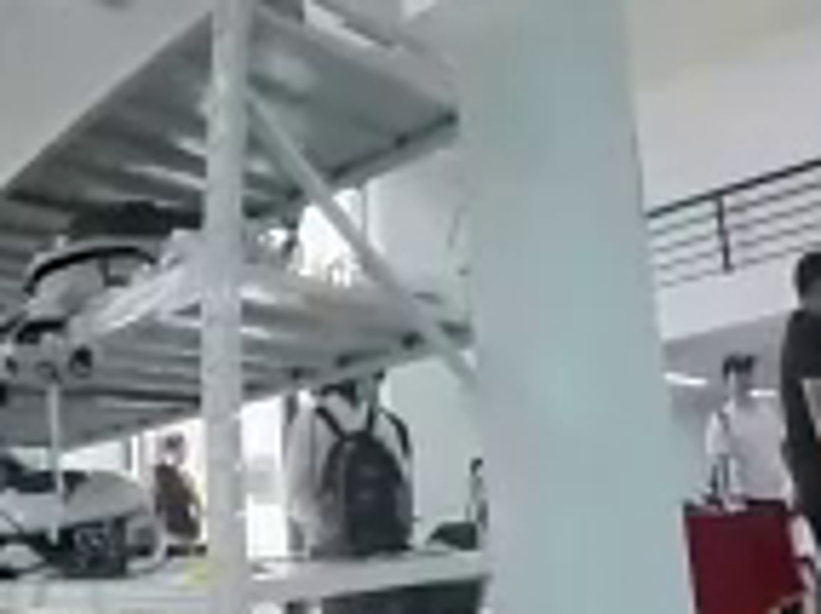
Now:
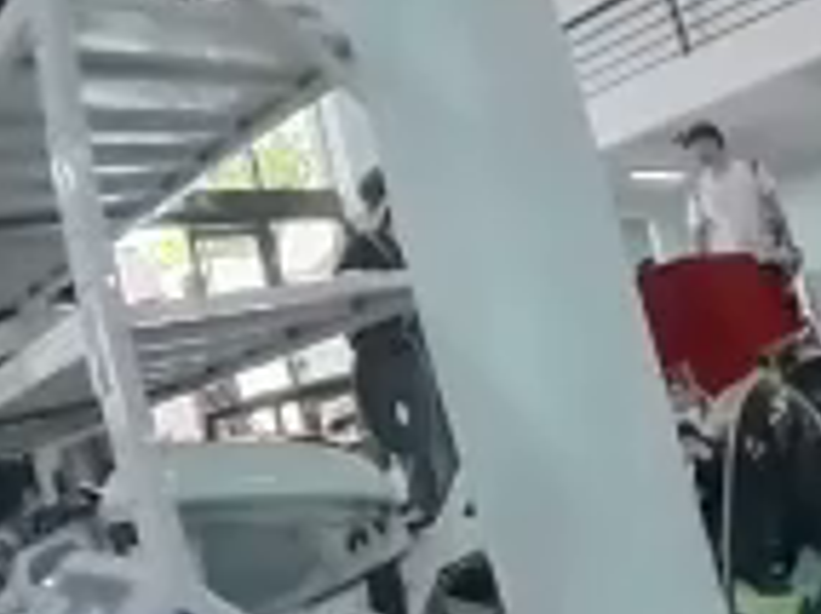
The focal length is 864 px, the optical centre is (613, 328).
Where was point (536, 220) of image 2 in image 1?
[611, 534]
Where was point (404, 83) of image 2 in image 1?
[517, 391]
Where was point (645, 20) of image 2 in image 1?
[694, 232]
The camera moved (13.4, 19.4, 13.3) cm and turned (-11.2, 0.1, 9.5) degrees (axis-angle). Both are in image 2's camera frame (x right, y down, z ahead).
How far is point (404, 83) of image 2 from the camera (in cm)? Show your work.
Match in image 1: (517, 391)
Lens distortion: too large to triangulate
Depth by eye ≈ 110.4 cm
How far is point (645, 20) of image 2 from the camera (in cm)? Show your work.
Match in image 1: (694, 232)
Lens distortion: too large to triangulate
Depth by eye ≈ 640.1 cm
